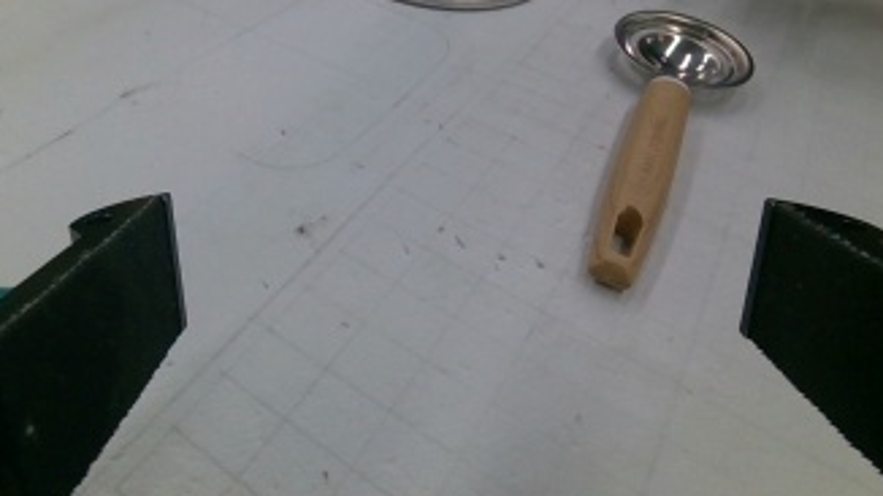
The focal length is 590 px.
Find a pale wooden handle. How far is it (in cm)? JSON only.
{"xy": [632, 196], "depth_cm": 22.4}
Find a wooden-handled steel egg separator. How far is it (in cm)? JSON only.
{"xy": [689, 55], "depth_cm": 31.9}
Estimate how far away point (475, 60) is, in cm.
31.4
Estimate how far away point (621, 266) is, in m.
0.206
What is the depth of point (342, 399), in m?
0.175
